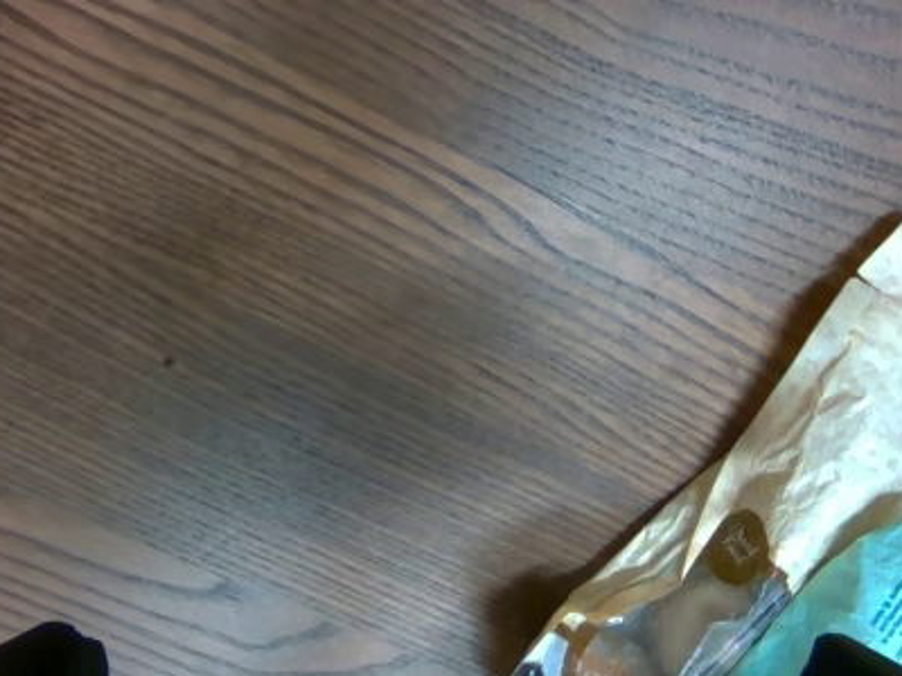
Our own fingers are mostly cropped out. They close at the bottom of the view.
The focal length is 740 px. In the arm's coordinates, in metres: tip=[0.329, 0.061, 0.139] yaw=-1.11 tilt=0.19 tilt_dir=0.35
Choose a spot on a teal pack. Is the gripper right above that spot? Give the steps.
Teal pack: pixel (900, 596)
Where the gripper would land: (431, 394)
Gap right in the image: about 0.128 m
Gap up in the image: about -0.043 m
Image right, in the arm's axes = (cos(yaw), sin(yaw)) = (cos(-1.11), sin(-1.11)) = (0.445, -0.896)
Image up, in the arm's axes = (-sin(yaw), cos(yaw)) = (0.896, 0.445)
Move = gap right * image right + gap up * image up = 0.128 * (0.445, -0.896) + (-0.043) * (0.896, 0.445) = (0.018, -0.134) m
Target = tip + move = (0.329, 0.061) + (0.018, -0.134) = (0.347, -0.073) m
Length of the move = sqrt(0.018^2 + (-0.134)^2) = 0.135 m
Lined up (within 0.02 m)? 0.135 >= 0.02, so no
